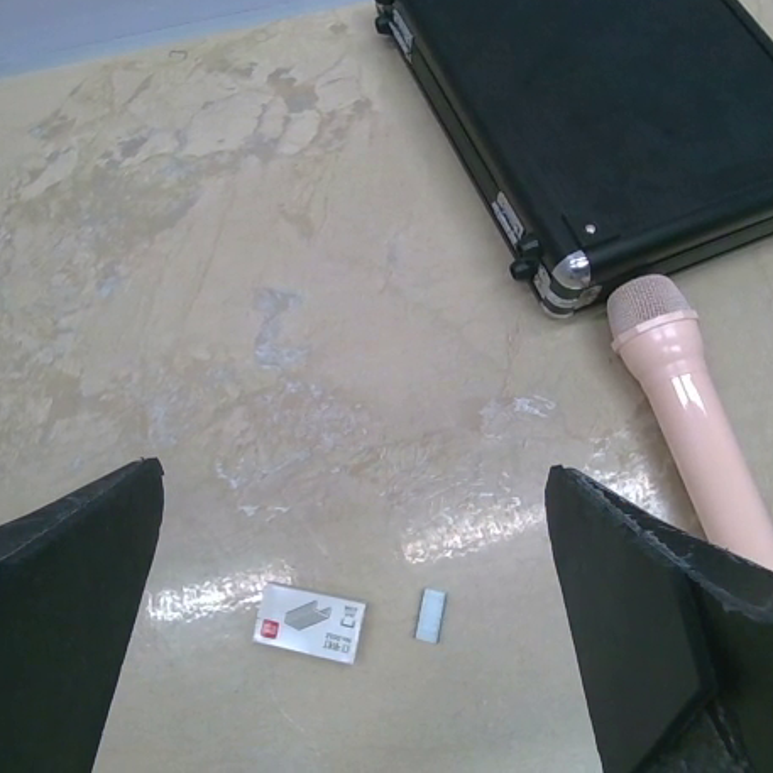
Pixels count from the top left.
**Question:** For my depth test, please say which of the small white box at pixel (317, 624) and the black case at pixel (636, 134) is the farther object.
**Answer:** black case

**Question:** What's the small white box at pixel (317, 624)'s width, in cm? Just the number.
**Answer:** 3.0

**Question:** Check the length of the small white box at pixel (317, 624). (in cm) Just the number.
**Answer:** 5.2

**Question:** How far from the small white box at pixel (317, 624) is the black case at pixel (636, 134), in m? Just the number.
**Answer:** 0.331

